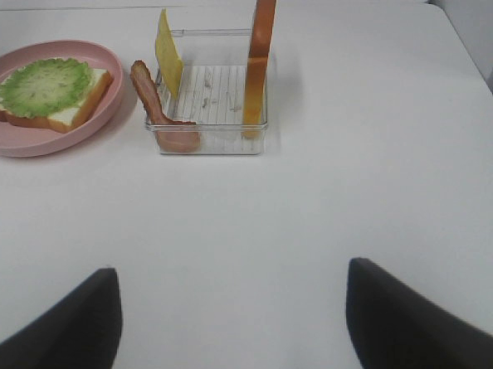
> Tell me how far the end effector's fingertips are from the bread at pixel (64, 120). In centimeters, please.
approx 42.1 centimetres
